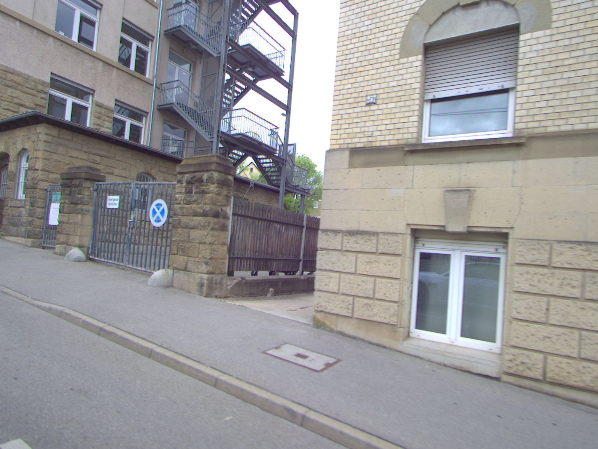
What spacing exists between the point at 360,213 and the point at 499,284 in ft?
6.79

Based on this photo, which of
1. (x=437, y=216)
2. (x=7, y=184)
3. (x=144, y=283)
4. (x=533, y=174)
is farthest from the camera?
(x=7, y=184)

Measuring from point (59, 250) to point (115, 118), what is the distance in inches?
418

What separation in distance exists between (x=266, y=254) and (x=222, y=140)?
900 cm

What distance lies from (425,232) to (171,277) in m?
5.02

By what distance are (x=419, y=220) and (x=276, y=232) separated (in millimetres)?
4622

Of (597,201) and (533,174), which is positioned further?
(533,174)

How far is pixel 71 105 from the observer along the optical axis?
16.8 meters

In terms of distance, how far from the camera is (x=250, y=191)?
18819 millimetres

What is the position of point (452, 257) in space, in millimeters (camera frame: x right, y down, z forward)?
(2095, 432, 4958)

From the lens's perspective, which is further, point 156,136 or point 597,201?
point 156,136

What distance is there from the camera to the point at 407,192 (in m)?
5.09

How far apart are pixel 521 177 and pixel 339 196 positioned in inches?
95.1

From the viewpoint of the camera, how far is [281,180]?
20159 mm

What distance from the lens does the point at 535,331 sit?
13.5ft

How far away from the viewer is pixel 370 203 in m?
5.36

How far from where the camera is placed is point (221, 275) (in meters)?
7.31

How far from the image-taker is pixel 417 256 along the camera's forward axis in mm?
5238

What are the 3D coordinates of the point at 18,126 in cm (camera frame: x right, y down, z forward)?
(-889, -297, 1201)

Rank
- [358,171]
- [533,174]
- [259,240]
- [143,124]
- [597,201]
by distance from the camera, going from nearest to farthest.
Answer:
[597,201] → [533,174] → [358,171] → [259,240] → [143,124]

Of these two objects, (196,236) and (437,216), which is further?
(196,236)

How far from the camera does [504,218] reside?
4.43m

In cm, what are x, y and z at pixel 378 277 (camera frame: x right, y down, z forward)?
(113, 73, 520)
